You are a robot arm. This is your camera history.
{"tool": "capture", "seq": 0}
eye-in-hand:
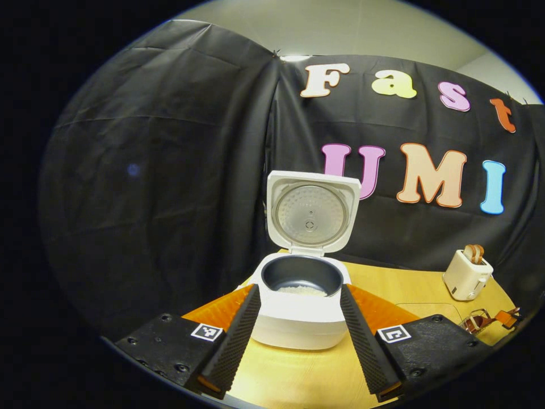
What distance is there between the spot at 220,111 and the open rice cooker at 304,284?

77.3 centimeters.

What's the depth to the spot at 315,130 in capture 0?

79.1 centimeters.

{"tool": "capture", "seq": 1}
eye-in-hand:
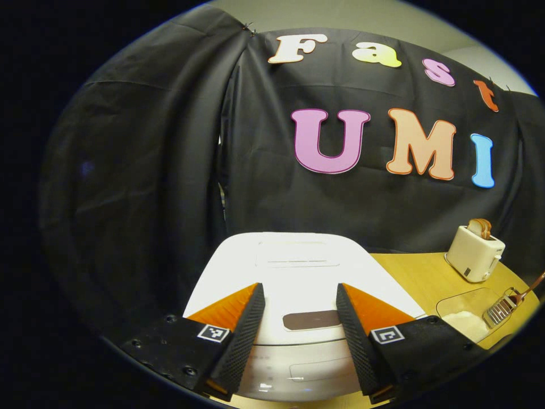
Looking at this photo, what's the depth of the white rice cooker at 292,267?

21.2 centimeters.

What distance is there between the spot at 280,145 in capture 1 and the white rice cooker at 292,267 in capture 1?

55.1 centimeters.

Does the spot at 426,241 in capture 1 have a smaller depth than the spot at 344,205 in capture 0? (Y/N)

N.

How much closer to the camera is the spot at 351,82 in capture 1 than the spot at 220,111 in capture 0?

14.1 centimeters.

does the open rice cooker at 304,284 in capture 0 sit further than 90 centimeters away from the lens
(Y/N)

N.

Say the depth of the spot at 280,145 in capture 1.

64.6 centimeters.

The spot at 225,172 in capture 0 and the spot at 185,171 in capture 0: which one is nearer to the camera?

The spot at 185,171 in capture 0.

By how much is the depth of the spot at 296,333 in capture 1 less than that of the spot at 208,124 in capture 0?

51.1 centimeters.

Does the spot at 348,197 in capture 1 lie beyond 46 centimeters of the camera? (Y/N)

Y.

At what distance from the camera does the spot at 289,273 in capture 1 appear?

19.9 centimeters.

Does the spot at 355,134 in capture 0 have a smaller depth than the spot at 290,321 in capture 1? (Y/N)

N.

